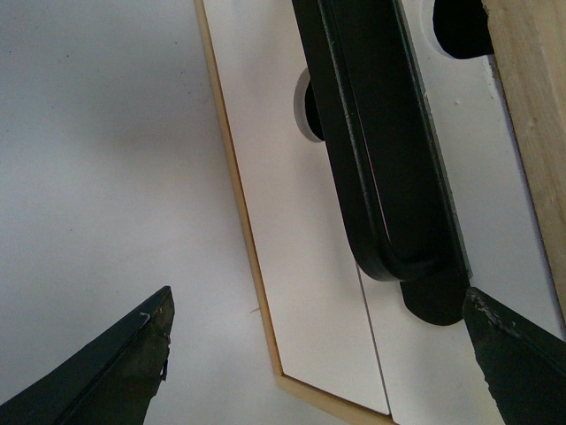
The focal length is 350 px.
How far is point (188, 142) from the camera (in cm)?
26.1
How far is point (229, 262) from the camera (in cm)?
26.3
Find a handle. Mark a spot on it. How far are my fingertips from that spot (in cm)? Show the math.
Where the fingertips would meet: pixel (311, 296), depth ≈ 10.0 cm
Handle: pixel (368, 46), depth ≈ 12.7 cm
Forward = object depth − fingertip depth = 12.7 − 10.0 = 2.7 cm
Right of the fingertips ≈ 2.3 cm
Down from the fingertips ≈ -8.4 cm
Total distance = √(forward² + right² + down²) = √(2.7² + 2.3² + (-8.4)²) = 9.1 cm
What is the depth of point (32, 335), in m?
0.193
